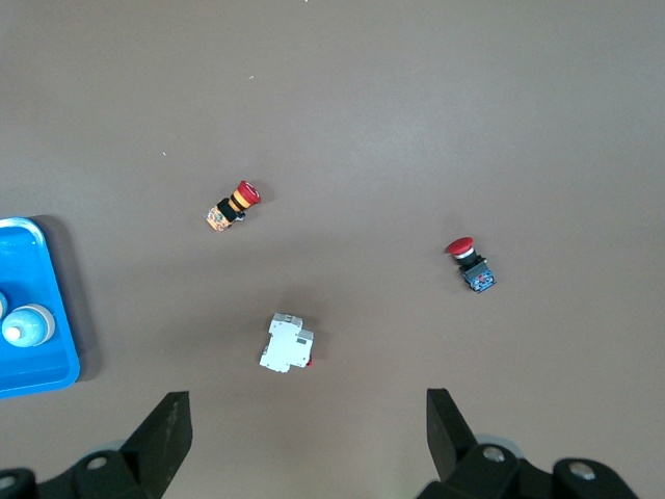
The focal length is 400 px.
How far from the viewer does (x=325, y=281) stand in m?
0.610

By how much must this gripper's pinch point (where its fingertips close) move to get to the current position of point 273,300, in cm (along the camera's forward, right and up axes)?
(45.2, -8.3, -1.6)

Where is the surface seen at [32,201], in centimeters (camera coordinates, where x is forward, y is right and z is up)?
(59.2, -44.9, 7.4)

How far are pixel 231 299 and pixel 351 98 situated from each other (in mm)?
347

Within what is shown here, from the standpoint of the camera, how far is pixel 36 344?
60.0 cm

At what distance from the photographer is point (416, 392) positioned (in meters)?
0.639

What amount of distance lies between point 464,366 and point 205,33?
0.623 meters

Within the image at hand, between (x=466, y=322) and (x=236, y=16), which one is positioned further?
(x=466, y=322)

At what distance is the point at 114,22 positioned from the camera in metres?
0.553

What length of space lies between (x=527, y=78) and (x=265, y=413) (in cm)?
63.8

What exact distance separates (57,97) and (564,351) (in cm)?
84.8

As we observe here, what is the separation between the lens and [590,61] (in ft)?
1.826

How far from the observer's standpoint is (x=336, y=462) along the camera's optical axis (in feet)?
2.162

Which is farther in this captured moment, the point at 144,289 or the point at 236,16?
the point at 144,289

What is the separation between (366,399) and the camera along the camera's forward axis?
64.1 cm

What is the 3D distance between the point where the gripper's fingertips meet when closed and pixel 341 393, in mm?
505

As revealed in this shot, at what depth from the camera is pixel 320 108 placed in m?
0.570

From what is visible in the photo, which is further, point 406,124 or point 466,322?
point 466,322

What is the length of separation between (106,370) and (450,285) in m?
0.557

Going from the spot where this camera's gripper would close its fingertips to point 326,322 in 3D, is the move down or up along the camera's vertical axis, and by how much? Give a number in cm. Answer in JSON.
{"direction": "down", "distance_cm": 5.1}

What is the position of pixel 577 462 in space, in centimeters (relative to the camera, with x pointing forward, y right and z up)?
(10.0, 6.1, -5.3)

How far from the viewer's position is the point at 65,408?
64.5 centimetres

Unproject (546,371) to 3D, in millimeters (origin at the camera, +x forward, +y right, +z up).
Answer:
(631, 334, -191)

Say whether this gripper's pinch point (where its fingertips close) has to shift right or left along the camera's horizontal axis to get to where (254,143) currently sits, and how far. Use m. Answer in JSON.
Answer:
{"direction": "left", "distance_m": 0.106}

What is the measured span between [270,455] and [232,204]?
415 mm
